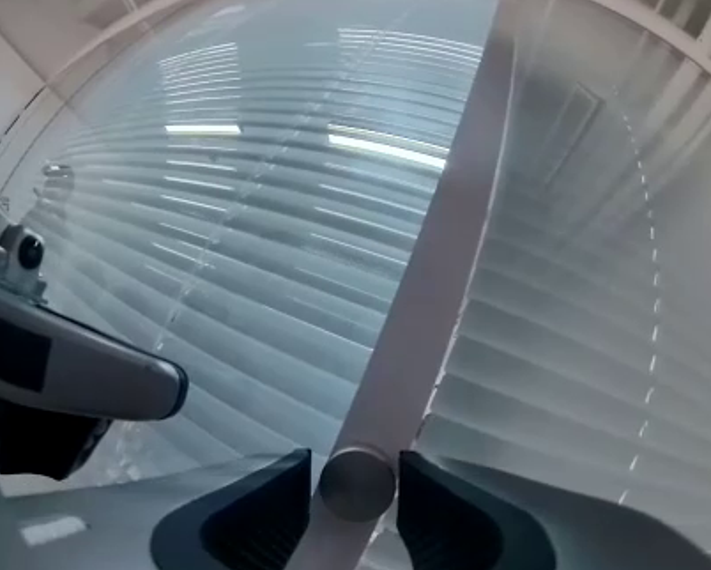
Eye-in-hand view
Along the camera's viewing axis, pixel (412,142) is 23.2 cm out.
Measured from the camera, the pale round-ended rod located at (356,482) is 8.9 cm away.
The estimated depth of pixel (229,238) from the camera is 21.4 cm.
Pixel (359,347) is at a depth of 16.6 cm.
